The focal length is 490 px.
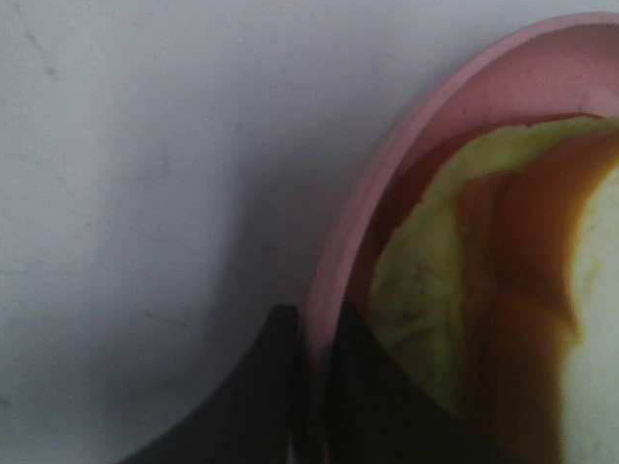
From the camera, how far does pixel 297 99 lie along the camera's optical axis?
5.61 inches

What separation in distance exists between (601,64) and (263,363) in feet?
0.46

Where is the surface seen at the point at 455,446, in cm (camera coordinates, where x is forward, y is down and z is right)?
(6.4, 2.7, 1.8)

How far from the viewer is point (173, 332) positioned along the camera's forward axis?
0.13 metres

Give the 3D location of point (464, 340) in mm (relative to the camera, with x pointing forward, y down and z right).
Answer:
(125, 27, 39)

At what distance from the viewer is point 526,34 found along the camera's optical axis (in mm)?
131

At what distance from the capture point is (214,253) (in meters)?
0.14

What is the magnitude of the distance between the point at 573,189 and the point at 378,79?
0.07 meters

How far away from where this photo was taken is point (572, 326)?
0.365 feet

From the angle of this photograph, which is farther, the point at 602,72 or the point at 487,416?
the point at 602,72

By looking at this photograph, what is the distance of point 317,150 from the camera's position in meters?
0.14

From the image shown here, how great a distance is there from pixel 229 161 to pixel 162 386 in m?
0.06

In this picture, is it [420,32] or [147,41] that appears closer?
[147,41]

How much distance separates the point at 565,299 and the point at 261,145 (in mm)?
86

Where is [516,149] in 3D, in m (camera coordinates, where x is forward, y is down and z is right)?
(0.135, -0.023, 0.057)

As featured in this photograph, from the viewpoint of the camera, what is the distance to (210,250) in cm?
13.5

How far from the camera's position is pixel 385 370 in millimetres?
86

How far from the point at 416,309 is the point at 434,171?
1.45 inches

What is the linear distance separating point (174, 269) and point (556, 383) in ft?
0.32

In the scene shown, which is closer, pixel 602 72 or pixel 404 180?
pixel 404 180

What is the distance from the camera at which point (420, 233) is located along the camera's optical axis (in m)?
0.13
